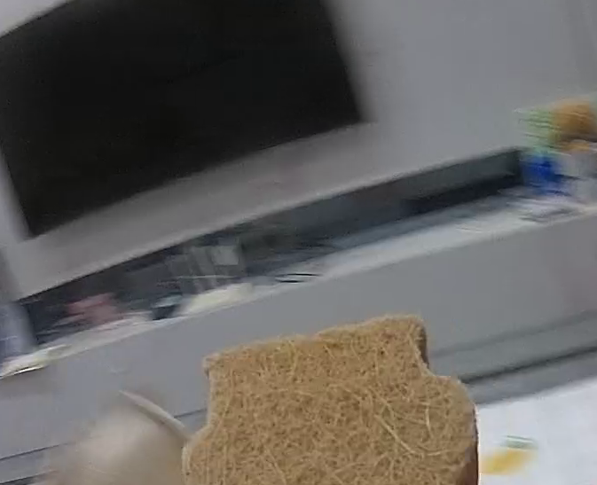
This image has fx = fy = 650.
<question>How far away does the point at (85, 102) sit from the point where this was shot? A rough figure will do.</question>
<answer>197 cm from the camera.</answer>
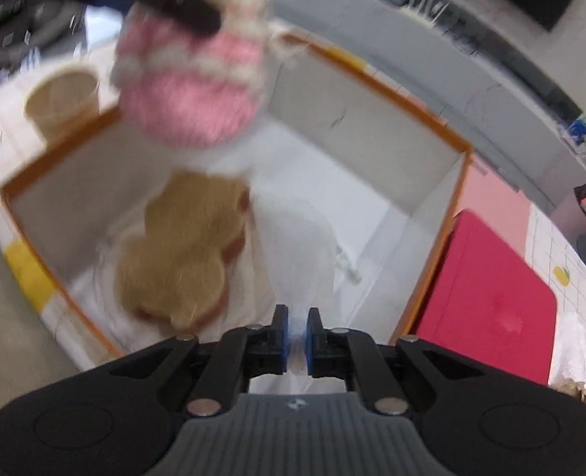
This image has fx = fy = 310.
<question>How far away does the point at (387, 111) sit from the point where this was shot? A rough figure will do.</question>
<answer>27 cm from the camera.</answer>
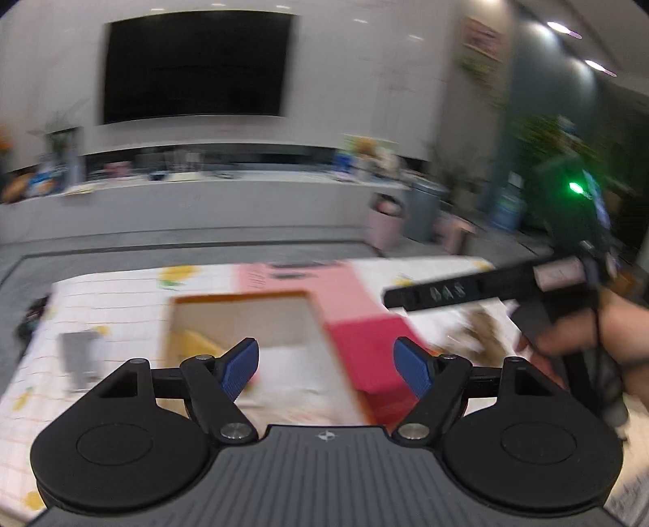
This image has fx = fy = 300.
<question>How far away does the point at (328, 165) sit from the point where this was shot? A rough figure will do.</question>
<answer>201 cm from the camera.</answer>
